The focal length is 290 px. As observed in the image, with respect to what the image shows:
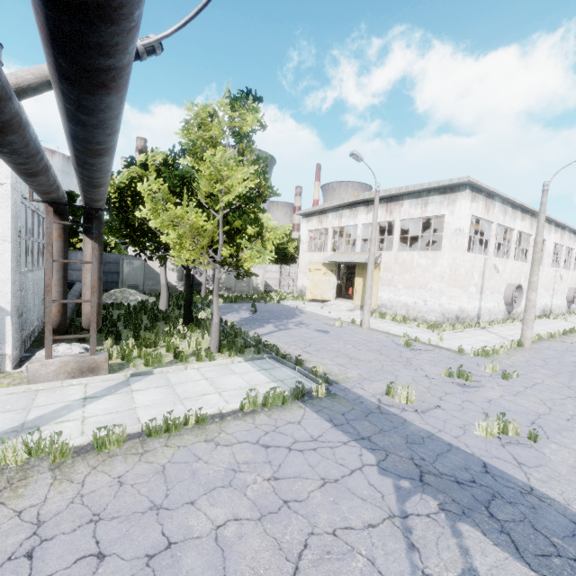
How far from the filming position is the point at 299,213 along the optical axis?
112 ft

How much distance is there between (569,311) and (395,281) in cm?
2859

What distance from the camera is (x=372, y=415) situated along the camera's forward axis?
718 cm

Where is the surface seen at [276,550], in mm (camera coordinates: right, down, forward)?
(-141, 3279, 3600)

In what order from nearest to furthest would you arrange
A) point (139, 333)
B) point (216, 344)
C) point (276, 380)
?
point (276, 380) < point (216, 344) < point (139, 333)

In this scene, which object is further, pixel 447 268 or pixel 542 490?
pixel 447 268

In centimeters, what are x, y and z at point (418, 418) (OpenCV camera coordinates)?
(325, 325, 715)

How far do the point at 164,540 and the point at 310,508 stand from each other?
1.99 meters

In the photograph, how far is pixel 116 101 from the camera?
255 centimetres

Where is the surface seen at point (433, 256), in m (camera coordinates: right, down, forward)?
(10.65, -2.34, 21.09)

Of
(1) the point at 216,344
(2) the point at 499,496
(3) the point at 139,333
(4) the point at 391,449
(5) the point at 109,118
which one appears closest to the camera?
(5) the point at 109,118

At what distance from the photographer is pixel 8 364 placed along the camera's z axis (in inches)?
326

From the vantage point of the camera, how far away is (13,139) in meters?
3.56

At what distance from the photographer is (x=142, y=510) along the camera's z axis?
403cm

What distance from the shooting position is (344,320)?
67.2 ft

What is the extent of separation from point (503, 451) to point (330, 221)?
26474 mm

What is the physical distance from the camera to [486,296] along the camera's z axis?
22.5 m

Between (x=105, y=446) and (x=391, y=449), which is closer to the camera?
(x=105, y=446)

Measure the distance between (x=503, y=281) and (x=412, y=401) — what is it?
21894 mm

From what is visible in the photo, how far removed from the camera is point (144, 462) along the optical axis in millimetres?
4992

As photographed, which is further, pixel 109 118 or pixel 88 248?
pixel 88 248

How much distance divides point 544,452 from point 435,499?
3430 mm

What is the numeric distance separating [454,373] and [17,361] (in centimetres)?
1460
